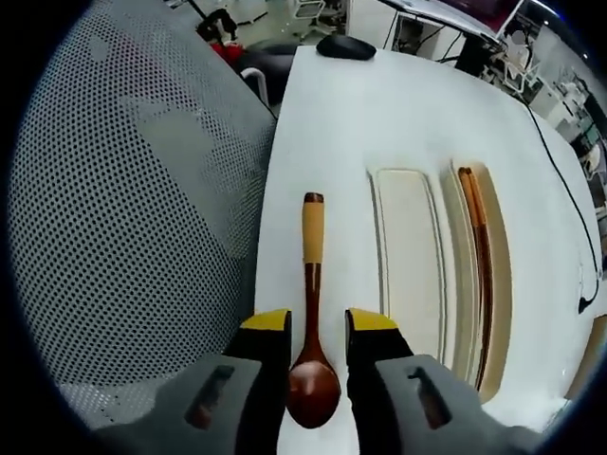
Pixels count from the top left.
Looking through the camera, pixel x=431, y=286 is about 5 inches away.
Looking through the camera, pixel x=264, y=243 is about 6 inches away.
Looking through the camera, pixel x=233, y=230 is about 6 inches away.
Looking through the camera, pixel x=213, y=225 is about 5 inches away.
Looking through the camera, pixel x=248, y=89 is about 6 inches away.
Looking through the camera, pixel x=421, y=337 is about 5 inches away.
